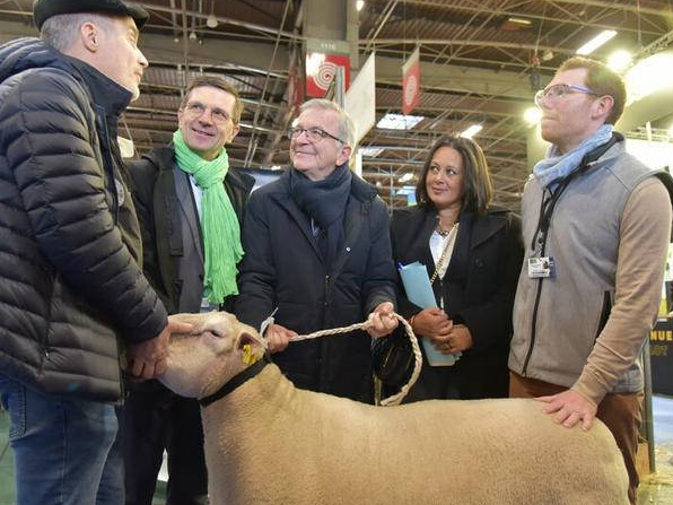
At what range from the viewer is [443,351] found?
2289mm

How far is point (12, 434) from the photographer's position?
4.55 ft

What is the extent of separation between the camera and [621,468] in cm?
172

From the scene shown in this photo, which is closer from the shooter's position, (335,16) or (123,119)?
(335,16)

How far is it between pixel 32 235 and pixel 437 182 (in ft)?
5.73

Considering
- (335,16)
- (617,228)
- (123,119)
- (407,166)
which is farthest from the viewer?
(407,166)

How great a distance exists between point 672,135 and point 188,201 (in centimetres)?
759

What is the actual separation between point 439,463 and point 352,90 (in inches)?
129

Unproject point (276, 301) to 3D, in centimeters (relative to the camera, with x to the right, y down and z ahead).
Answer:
(-25, 20, 220)

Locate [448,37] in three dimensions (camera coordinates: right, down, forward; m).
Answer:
(2.29, -4.40, 11.31)

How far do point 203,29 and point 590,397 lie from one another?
35.6 feet

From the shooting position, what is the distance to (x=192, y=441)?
85.1 inches

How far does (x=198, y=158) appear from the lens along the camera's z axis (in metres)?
2.22

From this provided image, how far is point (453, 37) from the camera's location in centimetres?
1130

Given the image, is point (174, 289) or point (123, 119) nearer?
point (174, 289)

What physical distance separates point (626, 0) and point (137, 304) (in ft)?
36.4

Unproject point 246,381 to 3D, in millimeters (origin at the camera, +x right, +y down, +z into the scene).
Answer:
(-269, 384, 1617)

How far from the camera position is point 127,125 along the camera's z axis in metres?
15.1

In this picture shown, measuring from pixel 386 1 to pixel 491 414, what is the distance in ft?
31.2

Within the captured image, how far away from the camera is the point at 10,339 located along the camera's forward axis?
1.24m

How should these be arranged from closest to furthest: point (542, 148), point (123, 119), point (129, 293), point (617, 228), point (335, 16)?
point (129, 293), point (617, 228), point (335, 16), point (542, 148), point (123, 119)

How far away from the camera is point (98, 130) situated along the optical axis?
154 centimetres

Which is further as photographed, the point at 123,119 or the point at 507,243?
the point at 123,119
